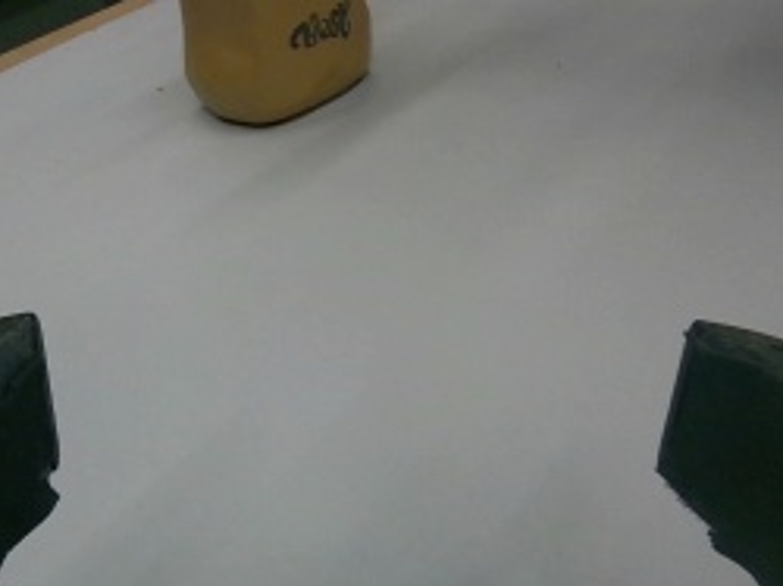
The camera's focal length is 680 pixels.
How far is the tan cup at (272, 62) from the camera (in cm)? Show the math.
Real size ≈ 7.9 cm
Edge pixels: (186, 62), (368, 62)
Size in pixels = 368 - 186 = 182 px
Distance from the camera = focal length × real size / size in pixels = 680 × 7.9 / 182 = 29.5 cm
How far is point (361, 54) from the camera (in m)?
0.30
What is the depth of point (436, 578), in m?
0.14
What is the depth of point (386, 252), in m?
0.22
